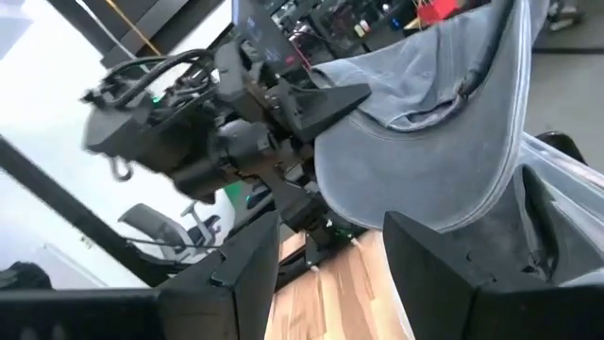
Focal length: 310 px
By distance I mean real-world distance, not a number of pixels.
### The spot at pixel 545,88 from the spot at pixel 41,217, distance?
around 418 centimetres

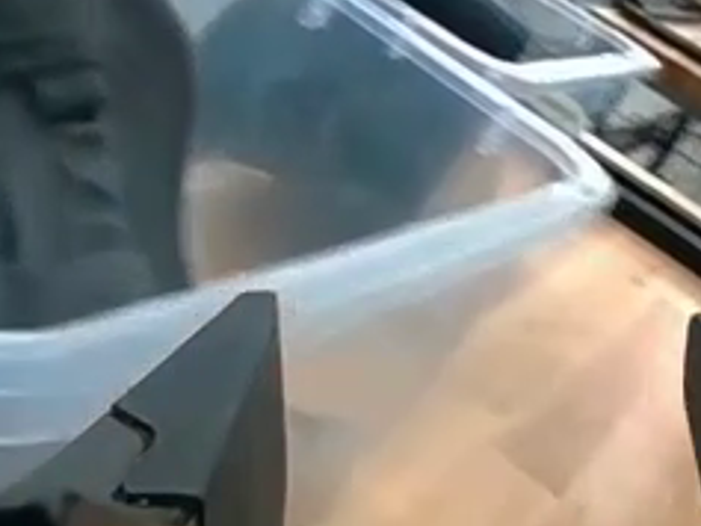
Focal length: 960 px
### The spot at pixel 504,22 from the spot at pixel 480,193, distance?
around 12 centimetres

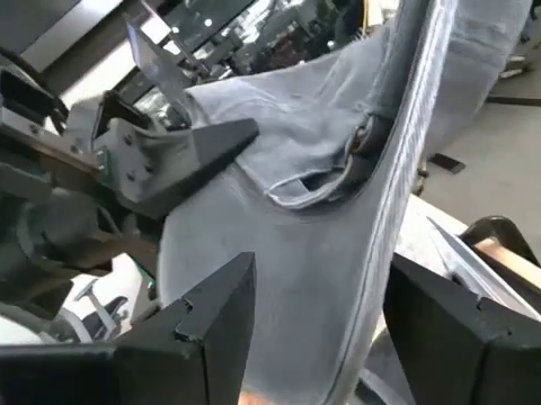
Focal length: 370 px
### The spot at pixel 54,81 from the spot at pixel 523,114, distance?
around 357 centimetres

